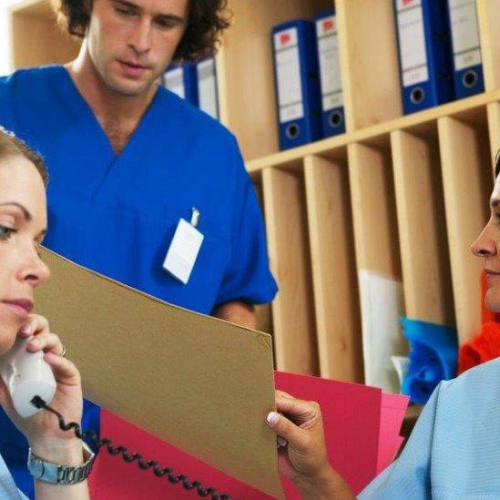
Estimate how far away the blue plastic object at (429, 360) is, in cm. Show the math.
Edge pixels: (422, 320), (423, 404)
True span ≈ 19.2 cm
Apparent span = √((423 − 422)² + (404 − 320)²) = 84 px
Focal length ≈ 1080 px
Depth = focal length × true span / apparent span = 1080 × 19.2 / 84 = 246.9 cm
